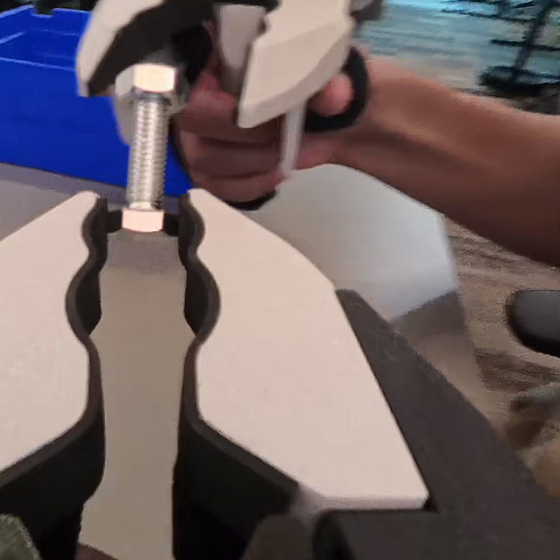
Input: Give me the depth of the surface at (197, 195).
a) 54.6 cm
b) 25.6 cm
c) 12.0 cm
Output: c) 12.0 cm
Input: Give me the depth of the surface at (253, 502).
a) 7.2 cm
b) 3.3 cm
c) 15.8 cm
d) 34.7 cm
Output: a) 7.2 cm
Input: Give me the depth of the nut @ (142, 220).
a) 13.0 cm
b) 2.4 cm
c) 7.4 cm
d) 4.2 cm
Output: a) 13.0 cm
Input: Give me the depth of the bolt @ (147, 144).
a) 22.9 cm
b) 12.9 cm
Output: b) 12.9 cm
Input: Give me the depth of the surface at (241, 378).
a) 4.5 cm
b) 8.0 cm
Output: b) 8.0 cm
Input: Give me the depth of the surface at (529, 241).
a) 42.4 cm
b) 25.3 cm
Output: a) 42.4 cm
